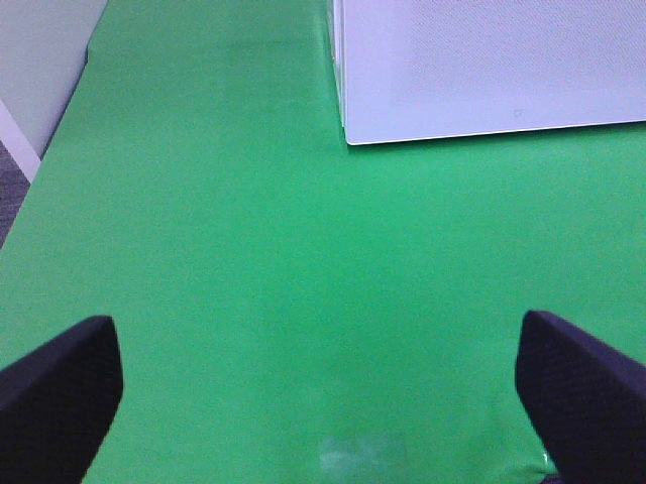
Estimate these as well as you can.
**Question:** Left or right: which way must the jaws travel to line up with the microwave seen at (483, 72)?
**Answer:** Right.

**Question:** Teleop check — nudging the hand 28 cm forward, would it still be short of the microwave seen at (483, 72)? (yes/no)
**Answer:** Yes.

